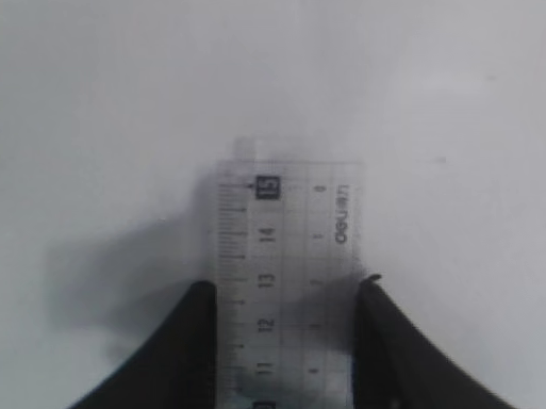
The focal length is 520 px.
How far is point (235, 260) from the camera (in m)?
0.109
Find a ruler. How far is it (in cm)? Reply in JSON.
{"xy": [286, 264], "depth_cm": 10.8}
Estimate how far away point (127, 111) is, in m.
0.111
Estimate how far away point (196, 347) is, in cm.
9.3
